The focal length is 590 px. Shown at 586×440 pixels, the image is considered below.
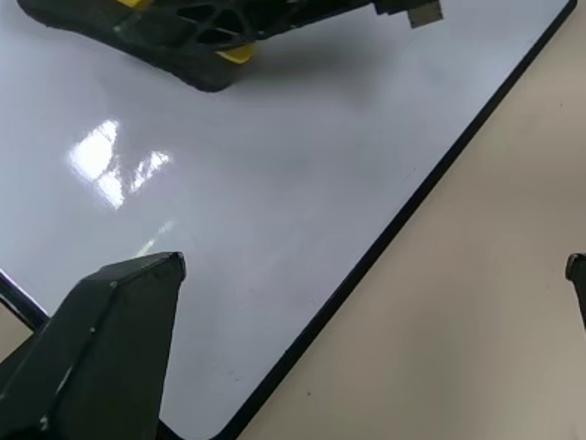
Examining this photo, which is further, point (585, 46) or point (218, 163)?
point (585, 46)

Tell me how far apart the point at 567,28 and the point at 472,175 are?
0.334 ft

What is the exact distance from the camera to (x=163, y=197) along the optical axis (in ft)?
0.544

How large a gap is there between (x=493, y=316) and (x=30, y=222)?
5.13 inches

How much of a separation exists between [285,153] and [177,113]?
3.4 cm

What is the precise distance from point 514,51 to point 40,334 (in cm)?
21.7

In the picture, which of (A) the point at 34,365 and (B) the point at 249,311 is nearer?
(A) the point at 34,365

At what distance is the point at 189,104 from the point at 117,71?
0.022 metres

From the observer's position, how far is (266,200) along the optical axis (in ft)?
0.578

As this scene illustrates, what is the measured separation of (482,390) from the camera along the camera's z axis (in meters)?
0.158

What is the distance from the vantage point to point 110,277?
82mm

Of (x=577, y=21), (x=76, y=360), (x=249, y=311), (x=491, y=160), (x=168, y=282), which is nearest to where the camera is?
(x=76, y=360)

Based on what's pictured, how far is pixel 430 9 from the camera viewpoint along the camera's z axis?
159mm

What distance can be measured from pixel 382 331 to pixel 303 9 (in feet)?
0.309

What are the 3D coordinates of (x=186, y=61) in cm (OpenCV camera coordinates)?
(-3.1, -4.6, 17.2)

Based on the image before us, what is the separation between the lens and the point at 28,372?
65 millimetres

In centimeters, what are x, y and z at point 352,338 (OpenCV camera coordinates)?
(1.8, 3.5, 17.4)

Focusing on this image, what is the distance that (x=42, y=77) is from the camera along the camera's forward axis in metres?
0.165

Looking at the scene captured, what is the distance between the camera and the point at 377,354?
0.170 meters

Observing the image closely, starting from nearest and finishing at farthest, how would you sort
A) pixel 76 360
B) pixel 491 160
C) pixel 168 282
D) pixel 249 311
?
pixel 76 360
pixel 168 282
pixel 249 311
pixel 491 160

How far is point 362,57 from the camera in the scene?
0.665ft

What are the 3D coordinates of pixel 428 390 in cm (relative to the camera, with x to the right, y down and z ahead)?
(3.7, 4.7, 16.0)

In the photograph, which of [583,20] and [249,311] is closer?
[249,311]
